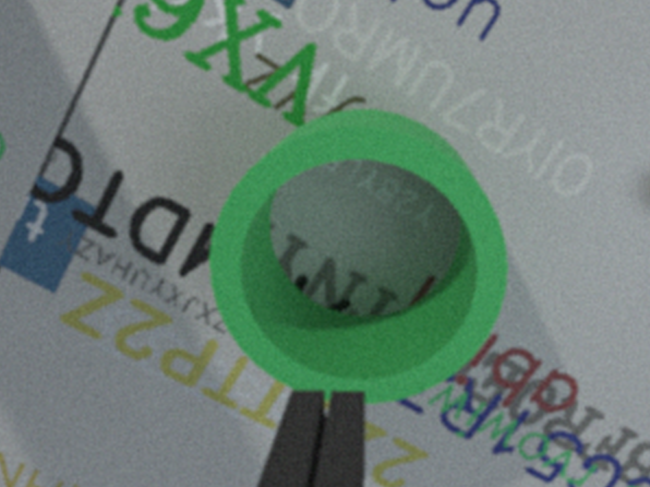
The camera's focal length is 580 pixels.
fingertips—the roll of tape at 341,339 distance?
[A] 19.1 centimetres
[B] 30.1 centimetres
[C] 12.2 centimetres
[D] 47.3 centimetres
[C]

How far laterally do the gripper fingers have to travel to be aligned with the point at 555,311?
[A] 7.9 centimetres to the right
[B] 7.9 centimetres to the left
[A]

How far is the point at 555,311 beyond where the jaws currently end, along the gripper axis?
[A] 13.6 centimetres
[B] 51.3 centimetres
[C] 26.4 centimetres
[A]

